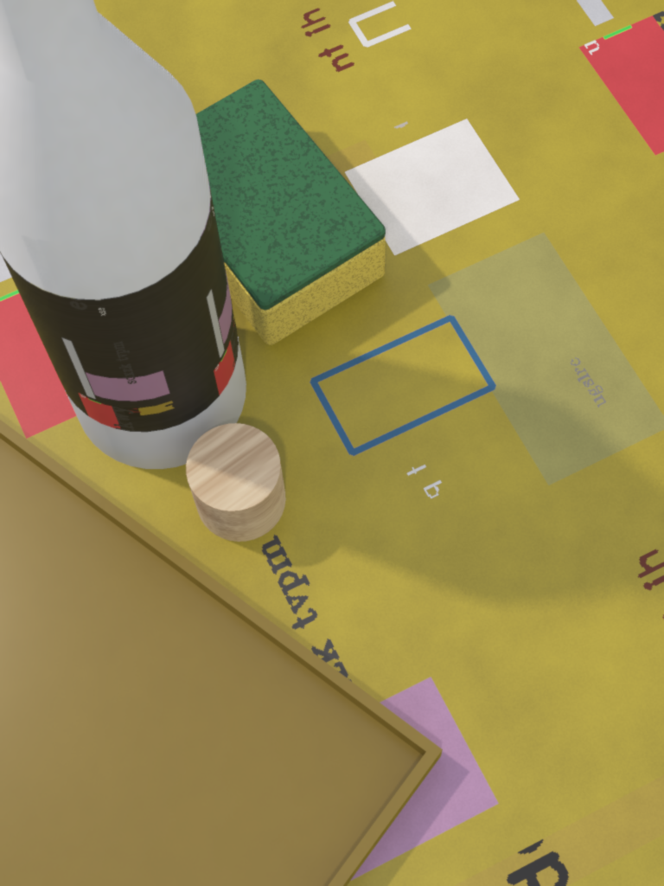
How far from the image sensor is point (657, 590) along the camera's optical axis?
1.914ft

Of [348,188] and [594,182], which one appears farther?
[594,182]

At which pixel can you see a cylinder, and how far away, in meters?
[236, 481], 0.568 meters

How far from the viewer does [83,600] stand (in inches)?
23.03

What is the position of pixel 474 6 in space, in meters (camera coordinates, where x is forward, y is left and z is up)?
(0.704, -0.071, 0.217)

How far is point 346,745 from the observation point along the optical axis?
1.833 ft

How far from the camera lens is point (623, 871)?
54.0 cm

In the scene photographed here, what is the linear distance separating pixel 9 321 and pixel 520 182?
0.245m

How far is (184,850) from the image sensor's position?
544 millimetres

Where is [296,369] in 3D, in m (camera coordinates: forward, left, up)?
(0.628, 0.016, 0.033)

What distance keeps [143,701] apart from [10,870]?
81 mm

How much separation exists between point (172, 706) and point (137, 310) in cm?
17.2

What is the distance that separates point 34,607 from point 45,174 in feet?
0.729

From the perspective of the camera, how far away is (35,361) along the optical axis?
0.633 m

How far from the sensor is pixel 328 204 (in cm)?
61.5

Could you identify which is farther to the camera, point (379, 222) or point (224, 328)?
point (379, 222)

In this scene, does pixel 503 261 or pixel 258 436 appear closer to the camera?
pixel 258 436

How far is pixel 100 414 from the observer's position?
1.854 feet
